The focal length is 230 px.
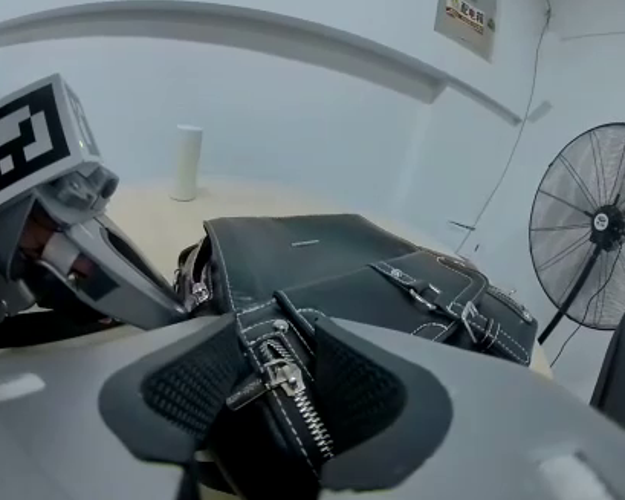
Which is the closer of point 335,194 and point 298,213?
point 298,213

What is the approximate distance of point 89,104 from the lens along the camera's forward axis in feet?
2.390

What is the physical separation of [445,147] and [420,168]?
191 millimetres

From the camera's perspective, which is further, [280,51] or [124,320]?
[280,51]

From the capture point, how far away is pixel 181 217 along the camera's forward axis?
40.6 cm

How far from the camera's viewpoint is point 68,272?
0.094 metres

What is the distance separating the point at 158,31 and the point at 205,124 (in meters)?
0.564

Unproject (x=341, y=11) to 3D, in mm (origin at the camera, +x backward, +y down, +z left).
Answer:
(-703, -1036, -176)

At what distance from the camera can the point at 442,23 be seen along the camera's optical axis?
0.765 m

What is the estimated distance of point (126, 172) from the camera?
0.971 meters

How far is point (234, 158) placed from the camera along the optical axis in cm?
108.1

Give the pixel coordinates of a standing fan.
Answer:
(612, 228)

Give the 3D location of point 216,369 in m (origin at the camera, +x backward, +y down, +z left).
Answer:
(-0.087, 0.051, 0.038)

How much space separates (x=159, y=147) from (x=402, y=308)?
1.293 metres

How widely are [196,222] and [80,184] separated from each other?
1.044 ft

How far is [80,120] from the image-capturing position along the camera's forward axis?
91 mm

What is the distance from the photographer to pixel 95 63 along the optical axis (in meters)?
0.628

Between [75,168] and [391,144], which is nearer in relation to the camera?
[75,168]
